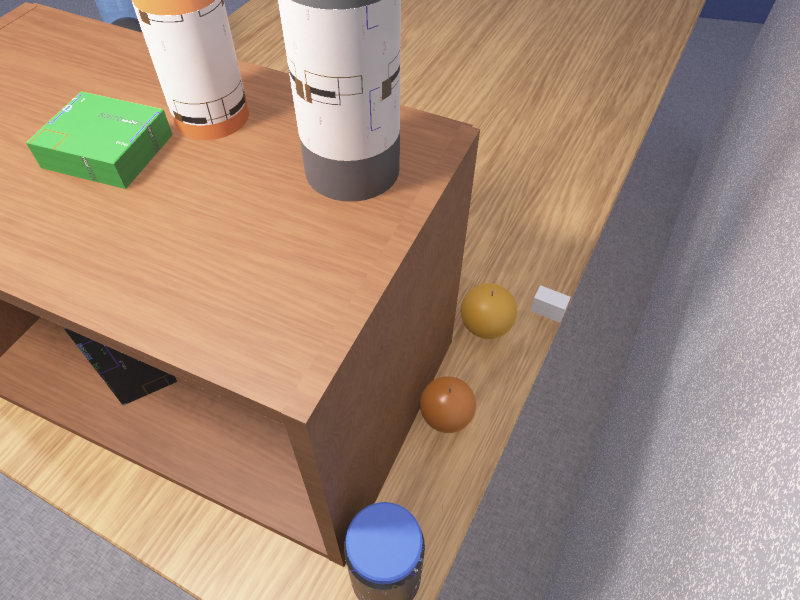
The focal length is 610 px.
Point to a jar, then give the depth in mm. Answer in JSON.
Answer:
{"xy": [384, 553], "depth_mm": 508}

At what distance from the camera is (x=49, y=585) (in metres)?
1.27

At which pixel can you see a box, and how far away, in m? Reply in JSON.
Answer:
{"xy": [101, 139], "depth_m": 0.470}

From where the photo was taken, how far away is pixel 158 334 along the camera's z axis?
0.39 meters

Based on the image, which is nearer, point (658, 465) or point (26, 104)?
point (26, 104)

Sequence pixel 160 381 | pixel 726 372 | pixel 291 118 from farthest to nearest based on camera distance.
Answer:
pixel 160 381 > pixel 726 372 > pixel 291 118

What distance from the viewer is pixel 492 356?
77.4cm

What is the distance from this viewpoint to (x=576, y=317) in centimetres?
169.0

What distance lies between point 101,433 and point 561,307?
571mm

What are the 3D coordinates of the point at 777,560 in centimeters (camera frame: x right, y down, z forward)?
(20.5, 14.1, 33.2)

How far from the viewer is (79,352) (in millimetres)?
755

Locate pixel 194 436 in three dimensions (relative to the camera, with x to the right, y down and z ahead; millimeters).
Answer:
(-232, 154, 689)

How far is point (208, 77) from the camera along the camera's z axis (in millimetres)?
470

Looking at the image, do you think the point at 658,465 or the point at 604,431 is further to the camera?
the point at 604,431

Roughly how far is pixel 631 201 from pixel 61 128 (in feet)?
5.94

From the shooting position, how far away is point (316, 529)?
628 mm

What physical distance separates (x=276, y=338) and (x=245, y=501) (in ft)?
1.07

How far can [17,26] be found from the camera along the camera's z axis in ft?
2.03

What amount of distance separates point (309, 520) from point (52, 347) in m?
0.40
